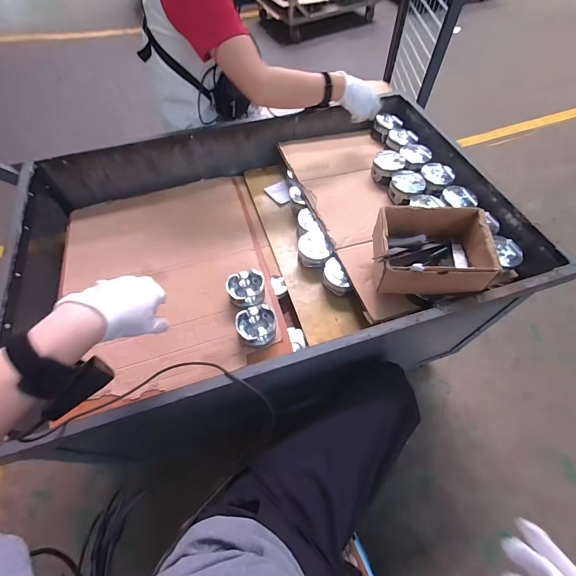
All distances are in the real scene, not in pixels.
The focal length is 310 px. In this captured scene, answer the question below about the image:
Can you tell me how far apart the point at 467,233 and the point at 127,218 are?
2.936ft

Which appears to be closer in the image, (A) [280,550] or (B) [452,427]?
(A) [280,550]

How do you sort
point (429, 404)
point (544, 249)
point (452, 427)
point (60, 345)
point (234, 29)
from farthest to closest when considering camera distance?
point (429, 404), point (452, 427), point (234, 29), point (544, 249), point (60, 345)

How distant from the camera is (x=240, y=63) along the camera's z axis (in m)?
0.672

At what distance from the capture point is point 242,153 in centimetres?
96.7

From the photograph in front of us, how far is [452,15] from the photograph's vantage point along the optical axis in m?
1.120

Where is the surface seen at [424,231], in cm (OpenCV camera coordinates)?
(28.4, -11.7, 63.8)

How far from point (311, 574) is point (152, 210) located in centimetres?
92.2

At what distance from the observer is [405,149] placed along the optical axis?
33.73 inches

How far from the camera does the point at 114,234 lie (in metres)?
0.872

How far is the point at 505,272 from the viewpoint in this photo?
698 millimetres

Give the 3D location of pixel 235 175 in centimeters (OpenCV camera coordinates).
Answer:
(-16.6, -35.5, 97.1)

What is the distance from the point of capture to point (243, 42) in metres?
0.650

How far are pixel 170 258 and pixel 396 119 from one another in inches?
31.29

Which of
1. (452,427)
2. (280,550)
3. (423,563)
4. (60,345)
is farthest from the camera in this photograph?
(452,427)

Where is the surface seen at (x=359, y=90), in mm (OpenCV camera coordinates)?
(182, -506, 785)

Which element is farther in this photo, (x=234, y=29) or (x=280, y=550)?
(x=234, y=29)

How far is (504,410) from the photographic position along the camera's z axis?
1.126 metres

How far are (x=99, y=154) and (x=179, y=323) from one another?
1.728ft

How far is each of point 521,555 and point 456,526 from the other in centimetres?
77.6

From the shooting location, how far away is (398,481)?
976mm

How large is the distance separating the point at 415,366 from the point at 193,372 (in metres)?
0.733

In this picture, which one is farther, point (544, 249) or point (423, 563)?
point (423, 563)
